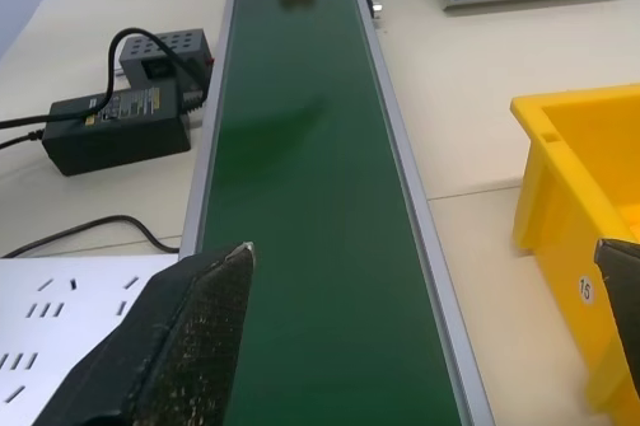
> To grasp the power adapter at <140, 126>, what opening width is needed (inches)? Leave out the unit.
1.7
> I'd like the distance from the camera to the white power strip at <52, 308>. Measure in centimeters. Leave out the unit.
22.8
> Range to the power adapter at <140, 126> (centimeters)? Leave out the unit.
33.4
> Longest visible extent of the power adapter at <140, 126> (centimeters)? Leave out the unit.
9.0
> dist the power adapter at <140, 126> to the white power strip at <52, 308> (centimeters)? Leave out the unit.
14.7
